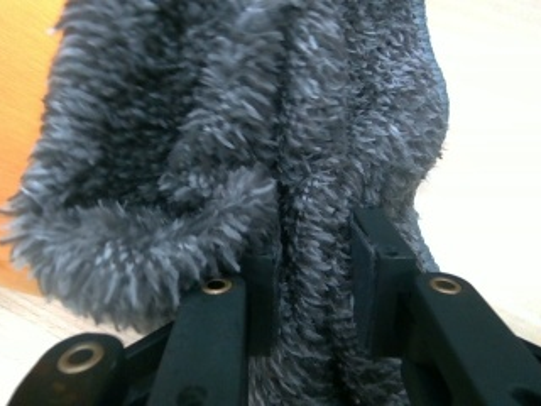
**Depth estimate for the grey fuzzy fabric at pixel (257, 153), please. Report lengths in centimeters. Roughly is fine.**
9 centimeters.

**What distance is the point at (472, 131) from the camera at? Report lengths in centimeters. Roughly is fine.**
19 centimeters.

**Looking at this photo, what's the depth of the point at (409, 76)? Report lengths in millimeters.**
107 millimeters.

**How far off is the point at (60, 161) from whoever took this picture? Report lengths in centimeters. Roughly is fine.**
8 centimeters.

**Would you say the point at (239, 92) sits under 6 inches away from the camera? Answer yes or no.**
Yes.

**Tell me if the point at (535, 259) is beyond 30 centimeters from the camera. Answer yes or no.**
No.

